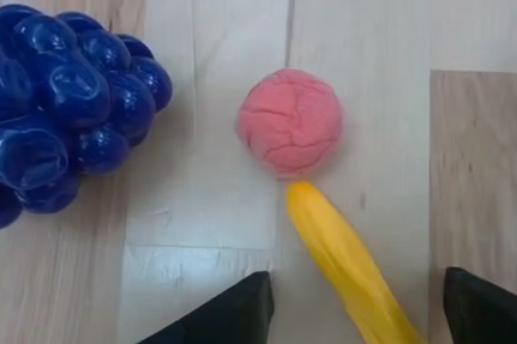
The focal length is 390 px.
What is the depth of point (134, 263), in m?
0.103
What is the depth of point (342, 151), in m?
0.105
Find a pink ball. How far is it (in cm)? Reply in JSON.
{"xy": [292, 122], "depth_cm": 9.1}
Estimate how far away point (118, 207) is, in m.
0.104
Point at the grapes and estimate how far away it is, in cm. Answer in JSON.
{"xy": [26, 108], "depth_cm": 6.8}
